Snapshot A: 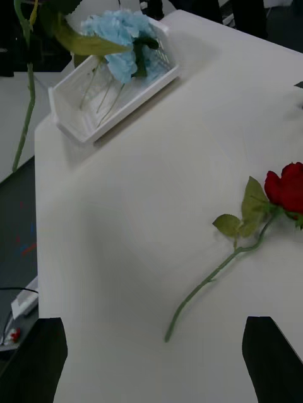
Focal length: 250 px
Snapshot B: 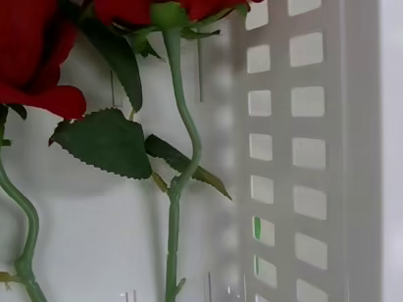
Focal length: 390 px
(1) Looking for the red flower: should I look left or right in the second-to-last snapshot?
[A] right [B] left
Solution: [A] right
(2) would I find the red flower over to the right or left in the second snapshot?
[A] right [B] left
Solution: [B] left
